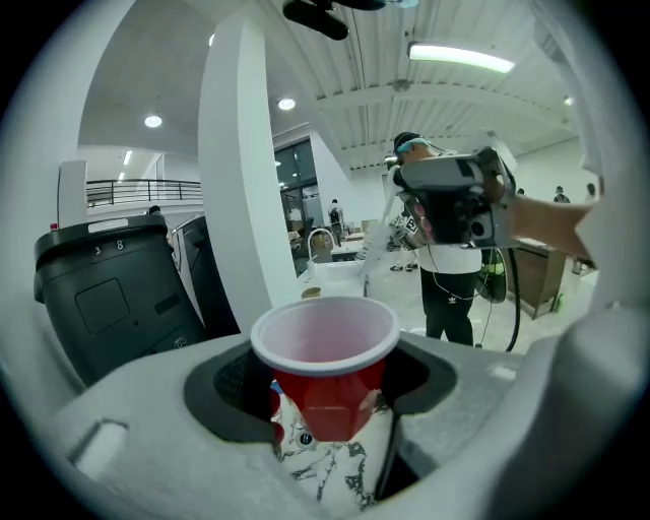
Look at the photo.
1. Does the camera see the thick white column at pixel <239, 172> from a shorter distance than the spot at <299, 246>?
Yes
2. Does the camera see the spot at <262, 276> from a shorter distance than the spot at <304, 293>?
Yes
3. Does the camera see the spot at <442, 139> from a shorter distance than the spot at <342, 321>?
No
